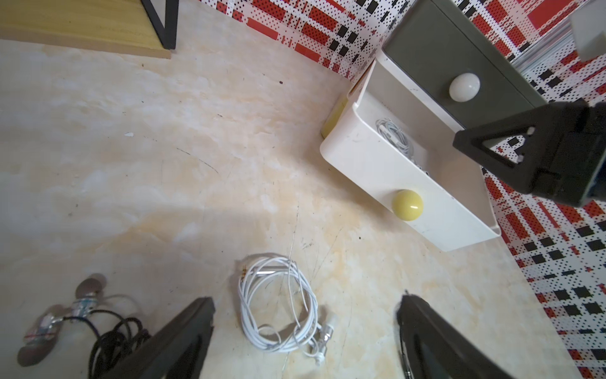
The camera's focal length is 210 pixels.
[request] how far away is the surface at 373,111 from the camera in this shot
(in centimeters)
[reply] 31.8 centimeters
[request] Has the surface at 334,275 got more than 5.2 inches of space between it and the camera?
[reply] Yes
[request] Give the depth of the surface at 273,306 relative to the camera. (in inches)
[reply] 7.8 inches
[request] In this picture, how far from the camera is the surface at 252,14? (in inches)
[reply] 17.5 inches
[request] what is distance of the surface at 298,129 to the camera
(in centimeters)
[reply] 34.3 centimeters
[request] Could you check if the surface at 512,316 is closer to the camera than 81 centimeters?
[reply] Yes
